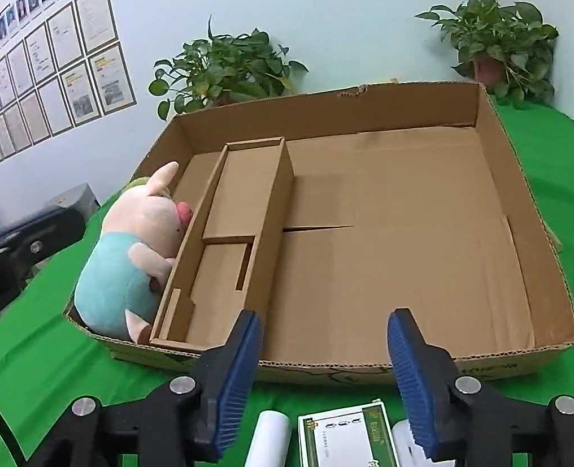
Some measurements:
The photo places point (429, 126) at a depth of 433 mm.
The photo places point (387, 191) at a depth of 384 mm.
The photo places point (284, 280) at a depth of 343 mm.
The photo places point (317, 106) at a depth of 443 mm.
The photo places point (414, 246) at a depth of 328 mm.
The photo places point (540, 307) at a depth of 231 mm.
Point (168, 424) has a depth from the camera of 63 mm.
Point (284, 280) and point (317, 106) sit about 242 mm from each other.
